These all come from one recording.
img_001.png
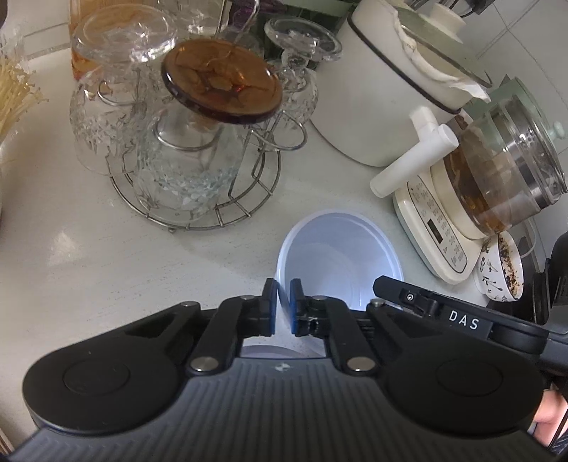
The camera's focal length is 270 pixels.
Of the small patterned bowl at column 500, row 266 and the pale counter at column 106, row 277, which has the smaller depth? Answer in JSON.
{"estimate": "pale counter"}
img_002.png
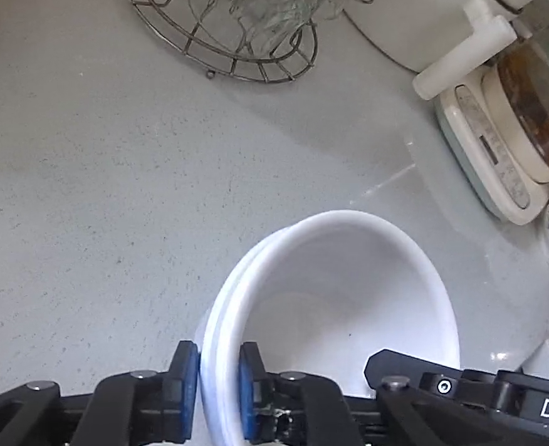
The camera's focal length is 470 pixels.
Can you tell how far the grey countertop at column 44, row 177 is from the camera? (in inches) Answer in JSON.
{"estimate_in": 8.6}
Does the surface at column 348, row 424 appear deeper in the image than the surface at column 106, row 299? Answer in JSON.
{"estimate": false}
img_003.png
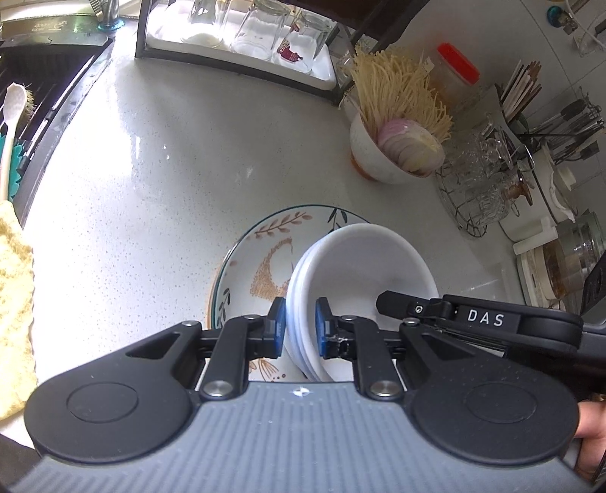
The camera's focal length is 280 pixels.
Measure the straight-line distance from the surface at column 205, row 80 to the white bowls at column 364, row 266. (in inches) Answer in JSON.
{"estimate_in": 11.2}
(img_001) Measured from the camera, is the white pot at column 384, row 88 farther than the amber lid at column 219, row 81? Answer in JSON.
{"estimate": true}
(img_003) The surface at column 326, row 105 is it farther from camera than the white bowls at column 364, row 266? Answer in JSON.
{"estimate": true}
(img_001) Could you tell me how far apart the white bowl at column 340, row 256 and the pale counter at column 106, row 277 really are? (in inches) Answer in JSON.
{"estimate_in": 7.5}
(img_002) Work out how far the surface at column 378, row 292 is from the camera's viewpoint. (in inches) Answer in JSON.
{"estimate_in": 8.2}
